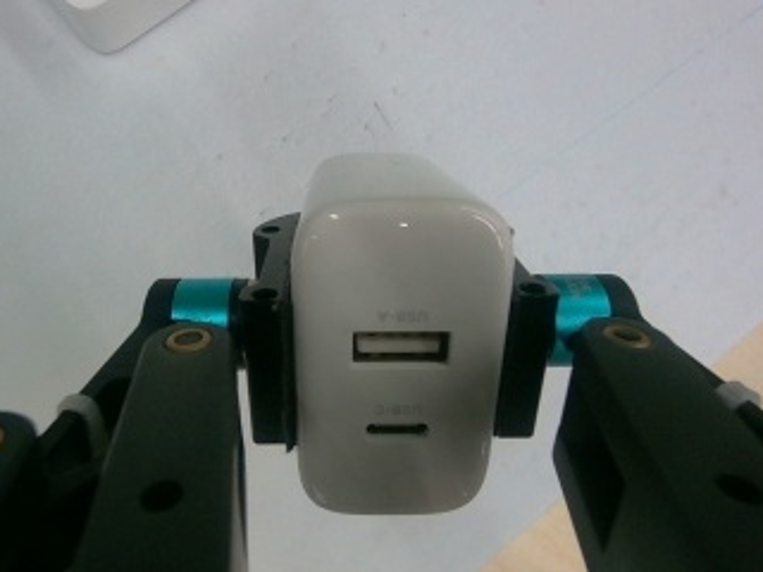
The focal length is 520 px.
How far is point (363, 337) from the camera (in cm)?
8.4
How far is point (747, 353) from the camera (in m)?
0.247
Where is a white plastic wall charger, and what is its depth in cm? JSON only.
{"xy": [401, 256], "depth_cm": 7.8}
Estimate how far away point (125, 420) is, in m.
0.061
